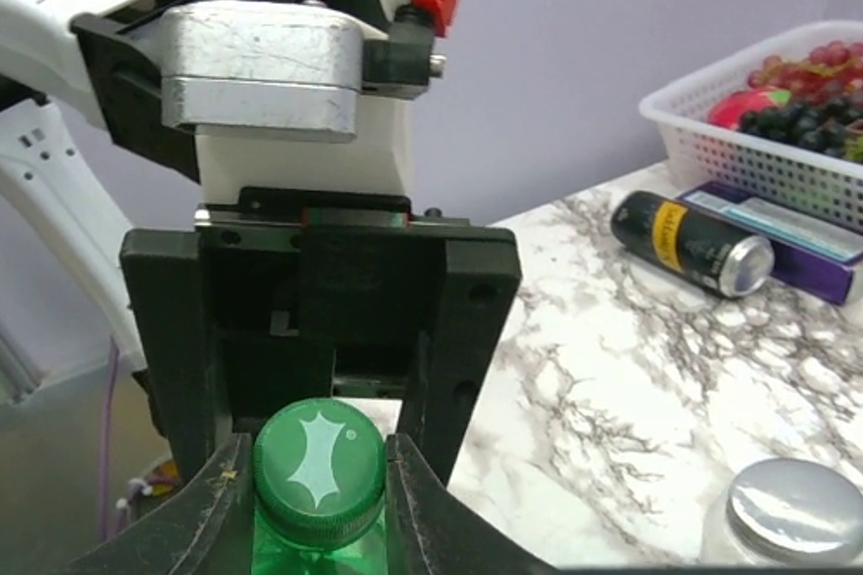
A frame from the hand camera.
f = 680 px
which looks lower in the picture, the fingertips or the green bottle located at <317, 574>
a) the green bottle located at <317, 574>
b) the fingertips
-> a
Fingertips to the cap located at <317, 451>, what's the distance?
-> 1.2 cm
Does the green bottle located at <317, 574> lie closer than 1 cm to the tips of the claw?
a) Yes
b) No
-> b
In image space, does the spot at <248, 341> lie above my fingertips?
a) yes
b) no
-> a
